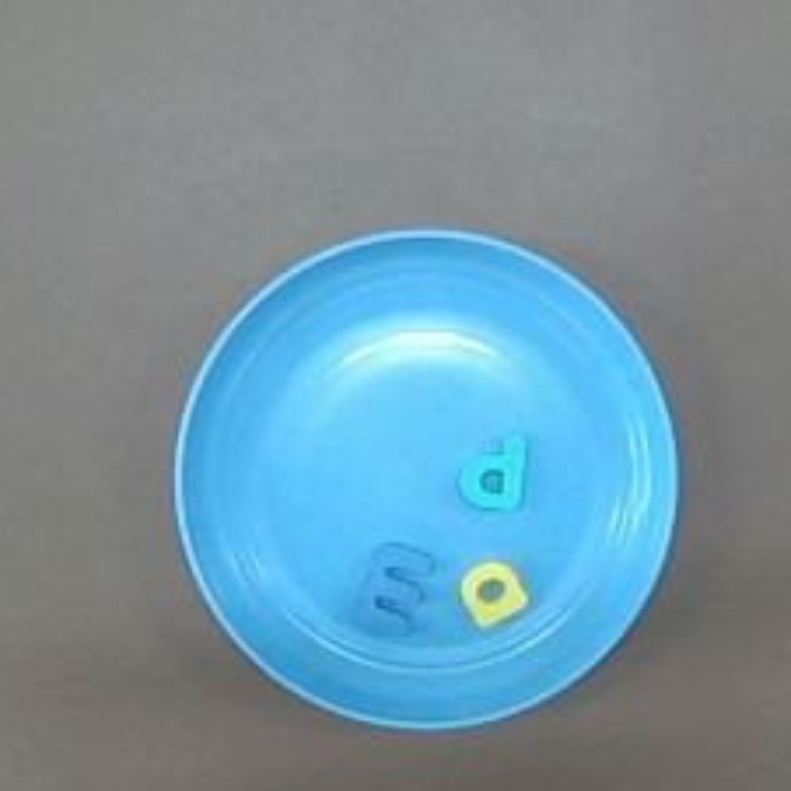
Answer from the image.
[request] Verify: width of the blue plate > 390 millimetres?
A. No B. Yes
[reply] A
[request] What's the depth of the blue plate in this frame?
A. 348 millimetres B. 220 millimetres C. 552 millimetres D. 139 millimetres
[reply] C
